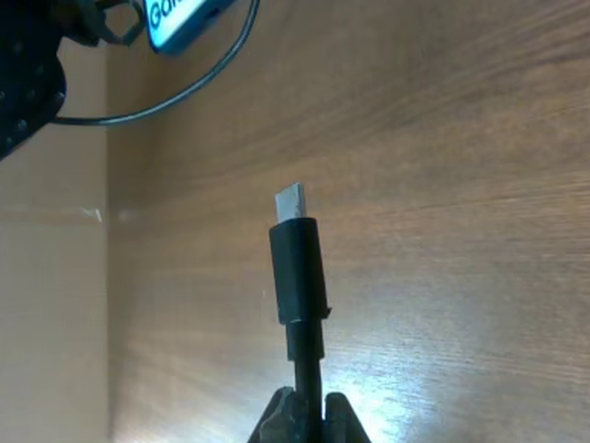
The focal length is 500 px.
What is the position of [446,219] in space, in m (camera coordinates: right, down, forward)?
(0.101, -0.001, 0.325)

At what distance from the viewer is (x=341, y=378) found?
398mm

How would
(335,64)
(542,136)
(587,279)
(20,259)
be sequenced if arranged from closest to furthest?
(587,279) < (542,136) < (335,64) < (20,259)

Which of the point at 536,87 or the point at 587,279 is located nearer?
the point at 587,279

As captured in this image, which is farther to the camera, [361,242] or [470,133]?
[361,242]

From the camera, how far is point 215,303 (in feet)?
1.868

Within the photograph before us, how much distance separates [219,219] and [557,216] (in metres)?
0.378

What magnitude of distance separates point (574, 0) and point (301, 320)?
0.265 meters

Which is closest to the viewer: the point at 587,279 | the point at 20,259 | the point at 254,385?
the point at 587,279

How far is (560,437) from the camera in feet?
0.850

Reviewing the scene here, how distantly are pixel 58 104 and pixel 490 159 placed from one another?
248 mm

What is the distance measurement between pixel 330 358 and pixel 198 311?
0.788ft

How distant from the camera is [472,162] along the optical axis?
0.311m

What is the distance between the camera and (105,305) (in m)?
0.866

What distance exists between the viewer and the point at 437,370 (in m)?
0.325

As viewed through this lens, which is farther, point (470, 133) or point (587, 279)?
point (470, 133)

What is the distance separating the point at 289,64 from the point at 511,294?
0.299 metres

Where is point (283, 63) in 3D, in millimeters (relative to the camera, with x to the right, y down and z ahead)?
(-10, -152, 479)

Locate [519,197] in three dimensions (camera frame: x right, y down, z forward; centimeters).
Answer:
(13.2, -1.4, 28.4)

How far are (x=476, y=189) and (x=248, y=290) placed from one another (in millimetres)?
278

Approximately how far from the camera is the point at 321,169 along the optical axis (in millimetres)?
427

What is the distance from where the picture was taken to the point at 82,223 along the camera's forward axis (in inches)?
33.84

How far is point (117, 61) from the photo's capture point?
86.1cm
